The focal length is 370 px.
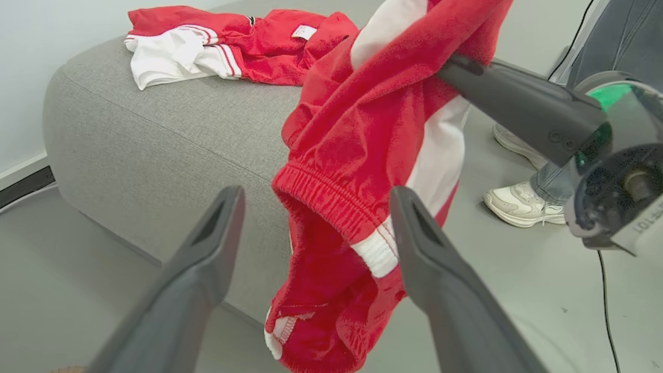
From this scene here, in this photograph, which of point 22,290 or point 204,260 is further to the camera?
point 22,290

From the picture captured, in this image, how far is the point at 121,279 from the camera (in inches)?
21.21

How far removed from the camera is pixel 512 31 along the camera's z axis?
136.8 centimetres

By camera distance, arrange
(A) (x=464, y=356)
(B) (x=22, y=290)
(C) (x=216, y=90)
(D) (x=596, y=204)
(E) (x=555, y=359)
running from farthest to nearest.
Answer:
(E) (x=555, y=359), (B) (x=22, y=290), (C) (x=216, y=90), (D) (x=596, y=204), (A) (x=464, y=356)

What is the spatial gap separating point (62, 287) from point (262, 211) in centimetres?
38.1

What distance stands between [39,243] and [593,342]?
937 mm

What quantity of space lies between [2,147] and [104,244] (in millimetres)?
224

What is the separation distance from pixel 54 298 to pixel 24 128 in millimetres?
286

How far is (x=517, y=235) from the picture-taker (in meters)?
0.805

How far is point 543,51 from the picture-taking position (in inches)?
53.92

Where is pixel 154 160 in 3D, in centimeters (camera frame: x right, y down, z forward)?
(-19.0, -2.8, 38.2)

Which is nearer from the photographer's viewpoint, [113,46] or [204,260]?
[204,260]

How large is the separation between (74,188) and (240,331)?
30.7 centimetres

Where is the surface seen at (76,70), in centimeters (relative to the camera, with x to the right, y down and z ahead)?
(-31.5, -14.4, 42.3)

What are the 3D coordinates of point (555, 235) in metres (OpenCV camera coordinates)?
(0.489, 0.107, 0.830)

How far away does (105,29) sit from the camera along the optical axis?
605 mm

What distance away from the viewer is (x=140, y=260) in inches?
22.33

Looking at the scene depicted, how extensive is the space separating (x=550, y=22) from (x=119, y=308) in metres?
1.558

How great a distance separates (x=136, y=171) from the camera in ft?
1.299

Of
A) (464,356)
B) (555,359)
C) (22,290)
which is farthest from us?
(555,359)

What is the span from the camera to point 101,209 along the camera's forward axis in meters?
0.467

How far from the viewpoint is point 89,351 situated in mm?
456

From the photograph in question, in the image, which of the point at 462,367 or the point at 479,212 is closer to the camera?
the point at 462,367
